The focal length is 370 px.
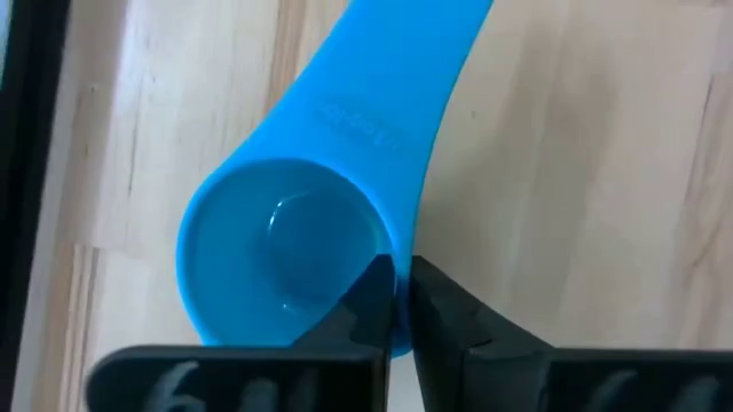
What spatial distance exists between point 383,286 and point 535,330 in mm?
70

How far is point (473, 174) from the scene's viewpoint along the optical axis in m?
0.12

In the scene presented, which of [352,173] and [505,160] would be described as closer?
[352,173]

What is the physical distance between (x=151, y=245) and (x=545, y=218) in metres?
0.14

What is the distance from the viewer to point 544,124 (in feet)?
0.40

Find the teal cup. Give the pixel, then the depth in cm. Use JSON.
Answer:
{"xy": [300, 229], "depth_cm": 12.2}

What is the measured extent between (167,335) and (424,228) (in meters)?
0.10

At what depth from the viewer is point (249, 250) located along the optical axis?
11.7cm

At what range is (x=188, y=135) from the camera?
13.7cm

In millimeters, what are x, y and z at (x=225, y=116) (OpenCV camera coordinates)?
(-53, -34, 135)

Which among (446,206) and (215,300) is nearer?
(215,300)

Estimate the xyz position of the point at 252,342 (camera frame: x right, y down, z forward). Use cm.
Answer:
(-3.3, 3.8, 10.4)

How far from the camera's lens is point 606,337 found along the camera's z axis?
120 millimetres

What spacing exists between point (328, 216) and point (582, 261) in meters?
0.08

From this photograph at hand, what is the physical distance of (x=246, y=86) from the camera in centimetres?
13.4

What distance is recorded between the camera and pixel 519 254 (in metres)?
0.12

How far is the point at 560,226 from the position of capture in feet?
0.40

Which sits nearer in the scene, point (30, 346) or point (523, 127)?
point (523, 127)
